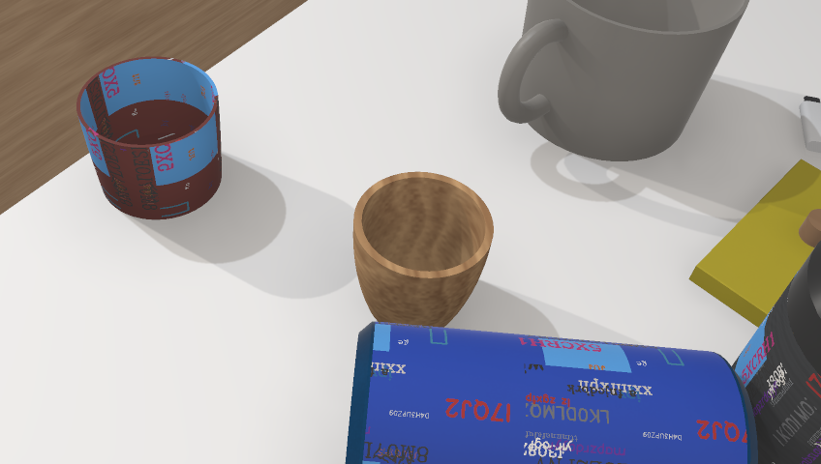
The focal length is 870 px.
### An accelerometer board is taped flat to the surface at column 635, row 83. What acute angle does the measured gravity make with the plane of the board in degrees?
3°

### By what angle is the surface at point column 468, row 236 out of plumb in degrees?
6°

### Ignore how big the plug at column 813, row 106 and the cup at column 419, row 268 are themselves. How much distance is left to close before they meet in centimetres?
20.1 centimetres

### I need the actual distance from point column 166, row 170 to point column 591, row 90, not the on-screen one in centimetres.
18.9 centimetres

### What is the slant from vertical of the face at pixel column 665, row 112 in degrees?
3°

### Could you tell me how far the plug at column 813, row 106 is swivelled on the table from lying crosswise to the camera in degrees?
79°

